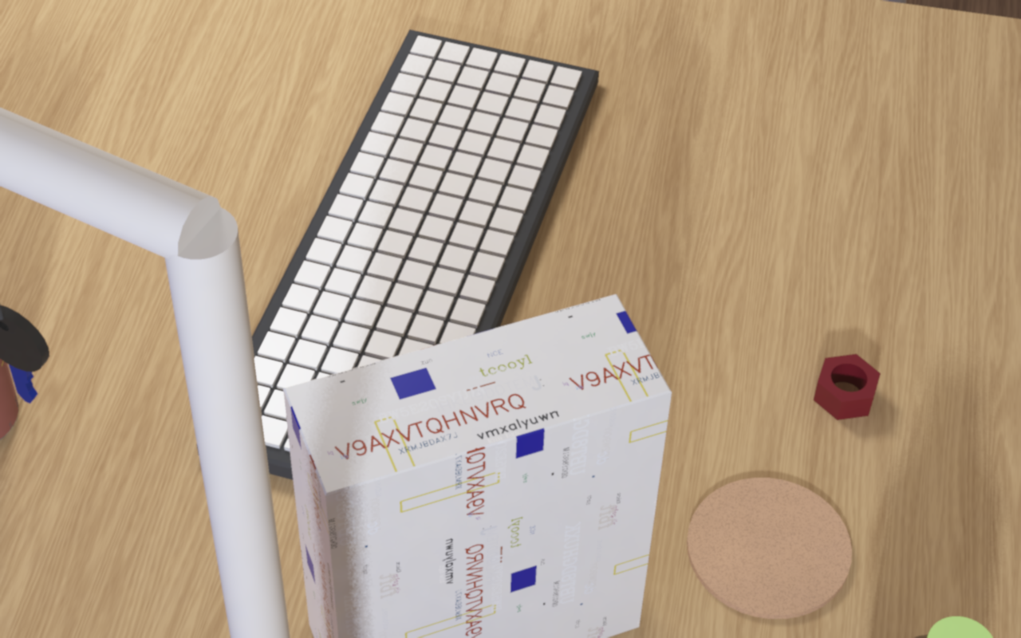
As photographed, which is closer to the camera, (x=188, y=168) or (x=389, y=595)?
(x=389, y=595)

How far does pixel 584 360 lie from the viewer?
836 millimetres

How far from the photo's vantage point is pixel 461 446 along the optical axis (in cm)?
80.4

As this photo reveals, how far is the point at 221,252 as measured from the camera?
1.614 feet

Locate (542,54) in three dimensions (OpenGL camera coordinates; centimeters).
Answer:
(2.1, 17.5, -125.9)

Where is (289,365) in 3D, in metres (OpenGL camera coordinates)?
(-0.123, -0.026, -1.061)

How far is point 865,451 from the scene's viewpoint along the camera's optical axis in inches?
41.41

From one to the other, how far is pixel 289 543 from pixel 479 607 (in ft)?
0.481

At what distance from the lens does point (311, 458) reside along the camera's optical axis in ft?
2.622

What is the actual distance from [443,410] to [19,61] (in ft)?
1.829

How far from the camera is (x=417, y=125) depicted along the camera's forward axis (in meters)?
1.188

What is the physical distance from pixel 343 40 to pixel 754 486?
43.7 cm

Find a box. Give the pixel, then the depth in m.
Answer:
(483,483), 0.824 m

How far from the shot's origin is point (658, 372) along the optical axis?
0.833 metres

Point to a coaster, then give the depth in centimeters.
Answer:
(769,548), 100.4 centimeters

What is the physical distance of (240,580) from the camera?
1.988 ft

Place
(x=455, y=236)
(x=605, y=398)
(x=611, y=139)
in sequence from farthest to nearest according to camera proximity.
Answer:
(x=611, y=139) > (x=455, y=236) > (x=605, y=398)

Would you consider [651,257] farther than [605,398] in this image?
Yes

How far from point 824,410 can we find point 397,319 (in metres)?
0.247
